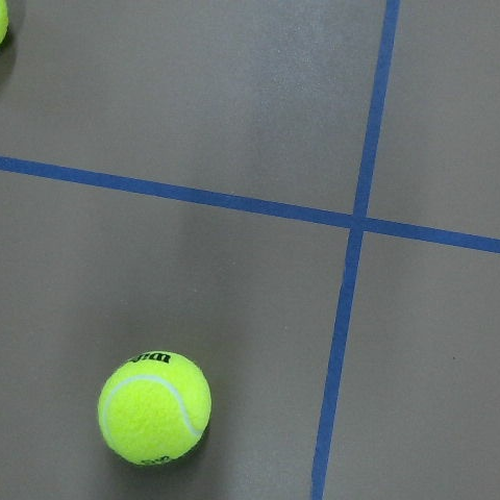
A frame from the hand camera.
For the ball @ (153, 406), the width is 6.6 centimeters.
